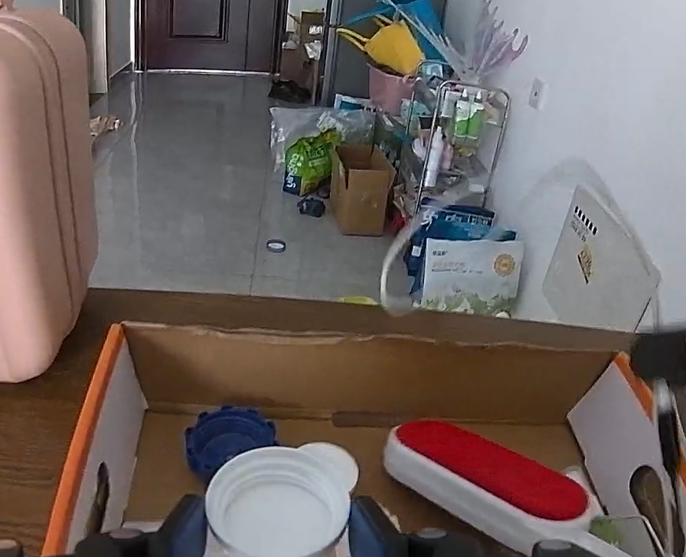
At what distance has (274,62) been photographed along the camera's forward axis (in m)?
4.43

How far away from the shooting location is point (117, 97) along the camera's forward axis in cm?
364.8

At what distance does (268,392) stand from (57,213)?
17.5cm

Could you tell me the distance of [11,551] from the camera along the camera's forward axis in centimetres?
7.6

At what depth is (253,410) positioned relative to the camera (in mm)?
339

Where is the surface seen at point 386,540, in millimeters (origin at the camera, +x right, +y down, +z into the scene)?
(9, 49, 100)

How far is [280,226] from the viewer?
229.9 cm

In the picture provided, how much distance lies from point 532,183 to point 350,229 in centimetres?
80.1

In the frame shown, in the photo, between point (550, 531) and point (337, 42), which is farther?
point (337, 42)

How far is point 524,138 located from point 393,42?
88.6cm

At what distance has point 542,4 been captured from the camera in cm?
162.9

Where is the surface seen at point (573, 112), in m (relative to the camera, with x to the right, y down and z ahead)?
(0.642, -0.476, 1.463)

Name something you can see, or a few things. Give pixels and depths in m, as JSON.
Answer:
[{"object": "white screw lid", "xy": [278, 522], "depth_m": 0.128}, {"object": "cardboard box", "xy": [362, 357], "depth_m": 0.348}]

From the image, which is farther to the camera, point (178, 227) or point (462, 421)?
point (178, 227)

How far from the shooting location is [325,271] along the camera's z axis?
6.717 ft

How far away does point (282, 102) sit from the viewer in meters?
3.71

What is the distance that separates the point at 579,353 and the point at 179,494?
27.5 cm

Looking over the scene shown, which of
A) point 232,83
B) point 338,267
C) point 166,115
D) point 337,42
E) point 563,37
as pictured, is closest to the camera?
point 563,37
